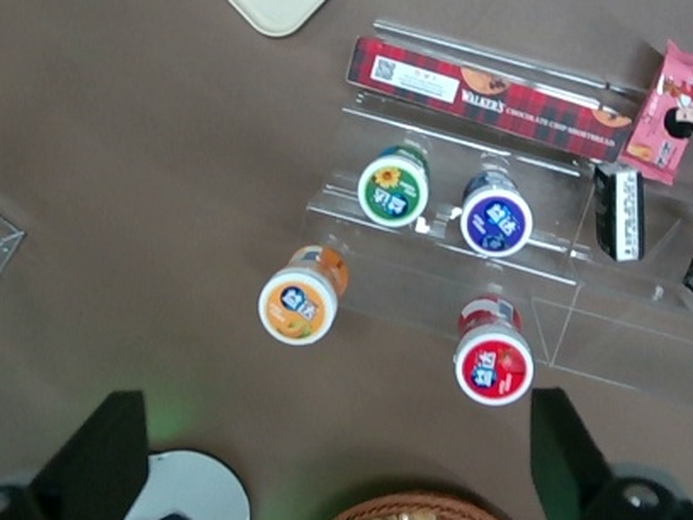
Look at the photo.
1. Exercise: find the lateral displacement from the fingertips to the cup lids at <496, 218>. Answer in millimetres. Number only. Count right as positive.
92
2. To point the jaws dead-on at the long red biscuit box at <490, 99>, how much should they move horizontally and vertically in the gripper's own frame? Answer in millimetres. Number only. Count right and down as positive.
[94, -62]
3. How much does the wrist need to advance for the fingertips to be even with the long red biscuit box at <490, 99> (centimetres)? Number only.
40.2
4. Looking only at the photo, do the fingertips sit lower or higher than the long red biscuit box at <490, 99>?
lower
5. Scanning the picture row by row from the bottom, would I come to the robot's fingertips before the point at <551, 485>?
no
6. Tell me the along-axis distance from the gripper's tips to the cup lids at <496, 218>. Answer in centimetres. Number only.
34.7
